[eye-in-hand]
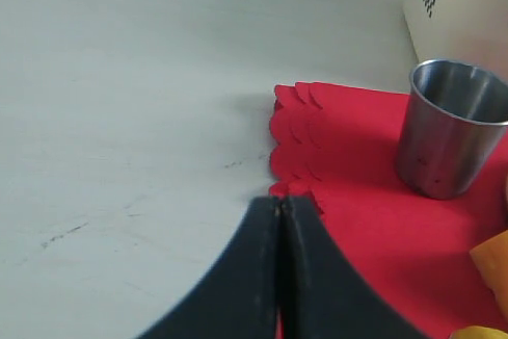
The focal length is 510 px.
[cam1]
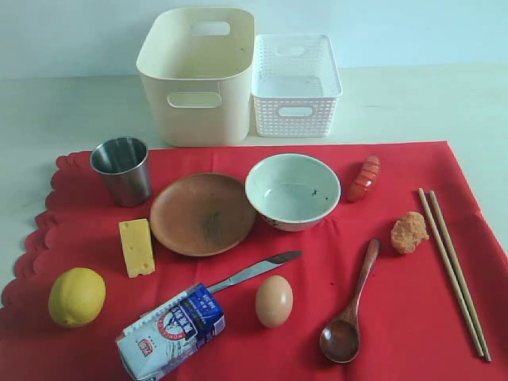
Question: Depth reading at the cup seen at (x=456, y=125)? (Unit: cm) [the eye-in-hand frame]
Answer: 31.7

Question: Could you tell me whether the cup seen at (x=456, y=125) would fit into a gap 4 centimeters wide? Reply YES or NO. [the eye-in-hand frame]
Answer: NO

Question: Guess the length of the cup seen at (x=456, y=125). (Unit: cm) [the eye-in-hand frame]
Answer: 9.7

